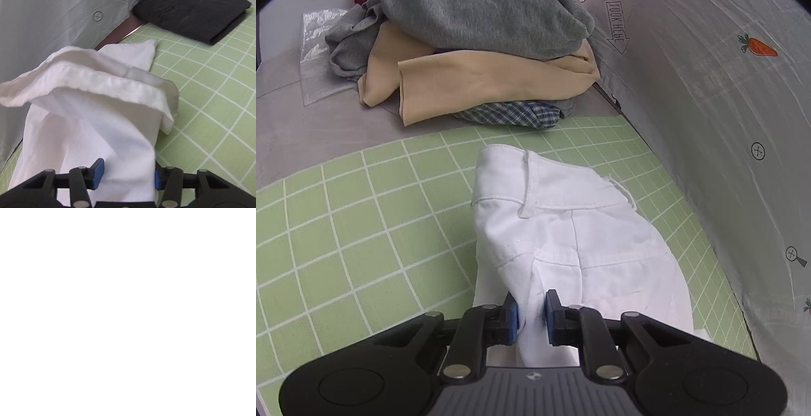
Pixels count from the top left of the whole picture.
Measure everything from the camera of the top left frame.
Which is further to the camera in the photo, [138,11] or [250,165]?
[138,11]

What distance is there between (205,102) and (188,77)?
2.17 inches

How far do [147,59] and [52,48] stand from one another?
220mm

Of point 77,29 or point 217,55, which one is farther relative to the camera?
point 77,29

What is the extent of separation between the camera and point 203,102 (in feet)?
0.595

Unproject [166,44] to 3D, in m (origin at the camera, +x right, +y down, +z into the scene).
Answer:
(0.082, -0.131, 0.301)

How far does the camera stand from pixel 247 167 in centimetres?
10.8

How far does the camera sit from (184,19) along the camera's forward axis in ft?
0.920

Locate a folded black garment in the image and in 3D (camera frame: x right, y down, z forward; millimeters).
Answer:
(194,11), at (152, -219, 277)

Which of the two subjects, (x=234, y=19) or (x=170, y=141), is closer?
(x=170, y=141)

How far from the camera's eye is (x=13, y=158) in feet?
1.129

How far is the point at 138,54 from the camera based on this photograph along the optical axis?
0.947ft

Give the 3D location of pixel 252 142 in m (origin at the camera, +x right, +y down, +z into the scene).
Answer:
(0.138, 0.037, 0.119)

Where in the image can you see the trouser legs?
(93,115)

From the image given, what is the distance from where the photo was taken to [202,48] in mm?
245

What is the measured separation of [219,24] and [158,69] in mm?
174

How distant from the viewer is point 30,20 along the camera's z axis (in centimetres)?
23.9

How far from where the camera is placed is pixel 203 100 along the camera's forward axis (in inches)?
7.21

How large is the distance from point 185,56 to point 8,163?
1.872 ft
